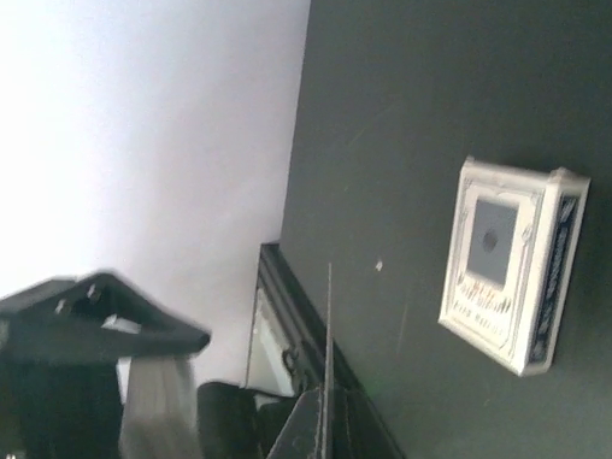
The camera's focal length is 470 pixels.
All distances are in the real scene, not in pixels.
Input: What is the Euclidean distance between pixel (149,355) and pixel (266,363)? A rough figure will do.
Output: 49 cm
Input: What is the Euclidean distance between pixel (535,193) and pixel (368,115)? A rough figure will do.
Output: 21 cm
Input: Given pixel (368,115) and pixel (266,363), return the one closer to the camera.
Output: Pixel (368,115)
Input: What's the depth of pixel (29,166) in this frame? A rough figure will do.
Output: 57 cm
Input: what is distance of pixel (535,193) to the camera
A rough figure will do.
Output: 20 cm
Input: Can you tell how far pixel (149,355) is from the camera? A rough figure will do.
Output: 20 cm
